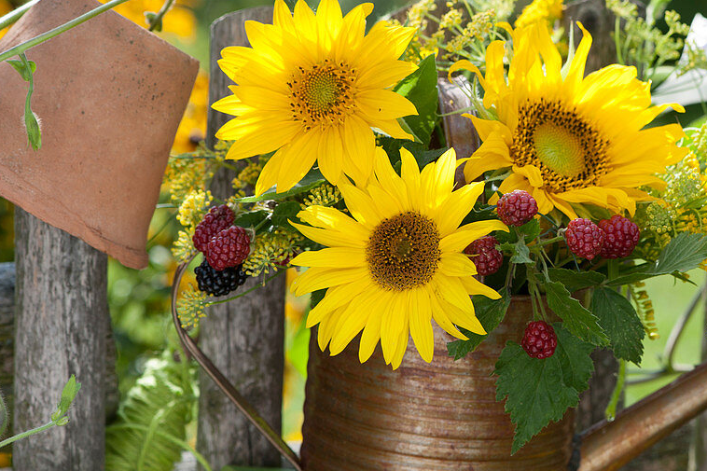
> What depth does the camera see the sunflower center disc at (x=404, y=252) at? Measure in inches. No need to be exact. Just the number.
25
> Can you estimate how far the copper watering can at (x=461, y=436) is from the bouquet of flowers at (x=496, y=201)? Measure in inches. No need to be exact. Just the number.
5
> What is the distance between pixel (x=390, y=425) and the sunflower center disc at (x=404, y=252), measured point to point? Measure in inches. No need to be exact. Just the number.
4
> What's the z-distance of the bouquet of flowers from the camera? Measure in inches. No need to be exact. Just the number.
26
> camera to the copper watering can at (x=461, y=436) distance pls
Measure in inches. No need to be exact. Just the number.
27
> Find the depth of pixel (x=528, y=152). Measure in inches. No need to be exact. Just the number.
26
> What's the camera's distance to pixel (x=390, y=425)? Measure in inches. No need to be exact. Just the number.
27
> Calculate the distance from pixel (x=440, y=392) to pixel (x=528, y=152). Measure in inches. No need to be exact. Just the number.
5
